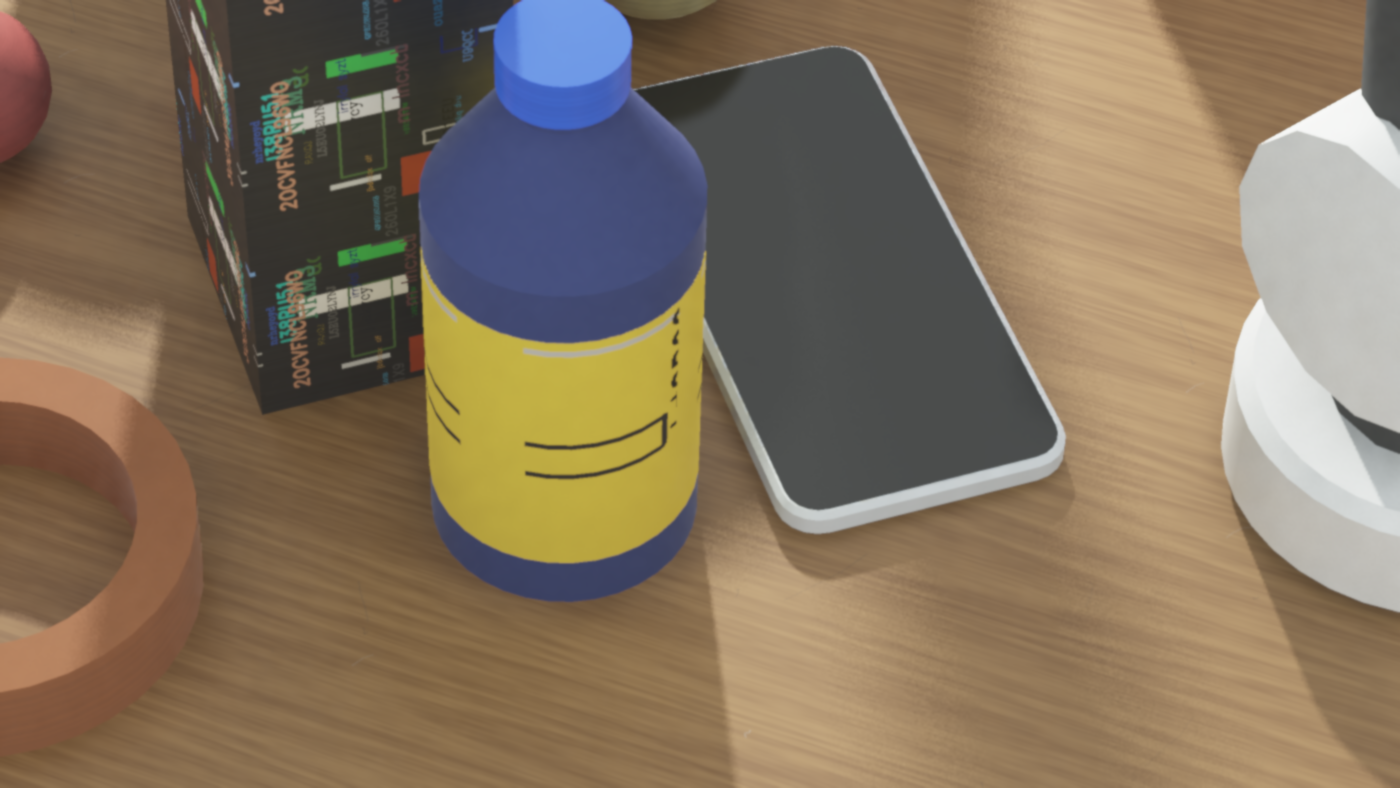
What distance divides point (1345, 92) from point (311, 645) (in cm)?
33.1

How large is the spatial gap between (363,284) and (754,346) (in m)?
0.102

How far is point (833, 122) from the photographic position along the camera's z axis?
1091 mm

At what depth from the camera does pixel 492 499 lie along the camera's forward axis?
97.0 centimetres

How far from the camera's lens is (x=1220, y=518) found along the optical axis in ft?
3.327

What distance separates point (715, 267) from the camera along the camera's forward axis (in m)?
1.055

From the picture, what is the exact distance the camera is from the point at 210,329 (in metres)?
1.048

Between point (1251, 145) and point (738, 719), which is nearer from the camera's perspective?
point (738, 719)

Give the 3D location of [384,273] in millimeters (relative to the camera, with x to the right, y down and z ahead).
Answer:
(-77, -29, 1006)

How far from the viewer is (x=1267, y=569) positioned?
1.004 meters

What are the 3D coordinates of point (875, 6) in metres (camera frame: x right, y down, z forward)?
(0.048, -0.107, 1.133)

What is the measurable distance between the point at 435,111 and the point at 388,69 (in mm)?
20

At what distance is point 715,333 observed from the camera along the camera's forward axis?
1040mm

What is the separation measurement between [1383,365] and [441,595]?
0.231m

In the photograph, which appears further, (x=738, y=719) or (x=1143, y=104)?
(x=1143, y=104)

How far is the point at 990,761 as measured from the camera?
3.161 ft

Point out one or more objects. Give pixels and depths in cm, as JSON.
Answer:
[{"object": "phone", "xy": [849, 300], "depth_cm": 104.9}]

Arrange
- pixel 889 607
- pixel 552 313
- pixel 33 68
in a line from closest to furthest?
pixel 552 313, pixel 889 607, pixel 33 68
